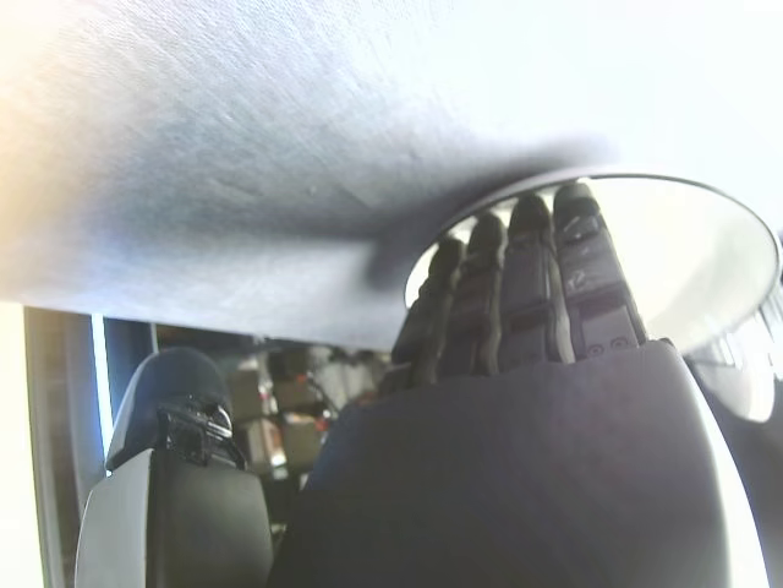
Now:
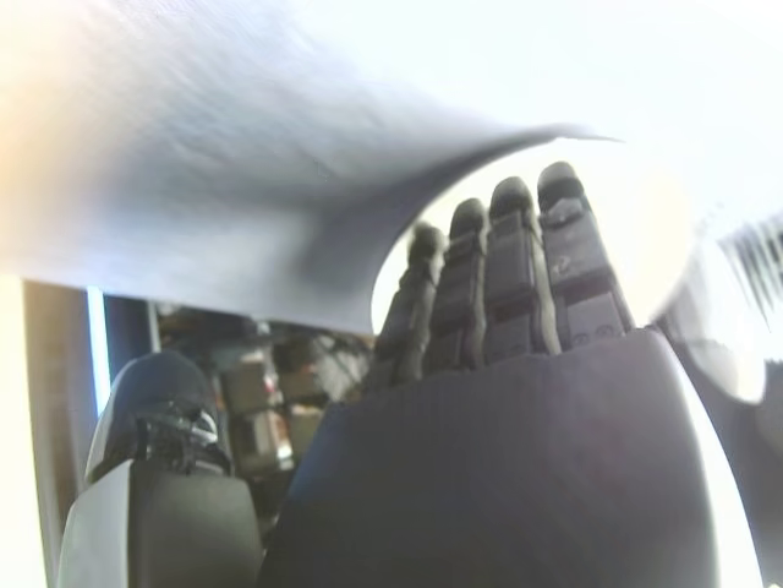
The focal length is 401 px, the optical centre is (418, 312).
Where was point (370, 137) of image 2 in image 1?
[403, 169]
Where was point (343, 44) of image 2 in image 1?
[389, 82]
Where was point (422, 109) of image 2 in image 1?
[459, 141]
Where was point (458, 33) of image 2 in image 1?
[503, 69]
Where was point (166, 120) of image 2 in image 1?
[203, 156]
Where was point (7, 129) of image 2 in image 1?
[40, 167]
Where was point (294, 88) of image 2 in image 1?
[335, 124]
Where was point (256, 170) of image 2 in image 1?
[287, 202]
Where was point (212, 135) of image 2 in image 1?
[247, 170]
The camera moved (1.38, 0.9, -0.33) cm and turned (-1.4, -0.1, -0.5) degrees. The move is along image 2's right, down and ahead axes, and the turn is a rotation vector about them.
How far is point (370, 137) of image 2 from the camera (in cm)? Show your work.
Same point in image 1: (403, 169)
Lens distortion: small
Without the rotation = (403, 169) rotated by (1.4, 0.1, 0.5) degrees = (405, 158)
Shift in x = 405 - 370 = 35 px
Pixels from centre = 405 - 418 = -13 px
Depth = (focal length × move right - pixels from centre × move ahead) / shift = (401 × 1.38 - (-13) × (-0.33)) / 35 = (553.38 - 4.29) / 35 = 549.09 / 35 = 15.7 cm
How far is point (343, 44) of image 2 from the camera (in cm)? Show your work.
Same point in image 1: (389, 82)
Lens distortion: small
Without the rotation = (389, 82) rotated by (1.4, 0.1, 0.5) degrees = (391, 69)
Shift in x = 391 - 343 = 48 px
Pixels from centre = 391 - 418 = -27 px
Depth = (focal length × move right - pixels from centre × move ahead) / shift = (401 × 1.38 - (-27) × (-0.33)) / 48 = (553.38 - 8.91) / 48 = 544.47 / 48 = 11.3 cm
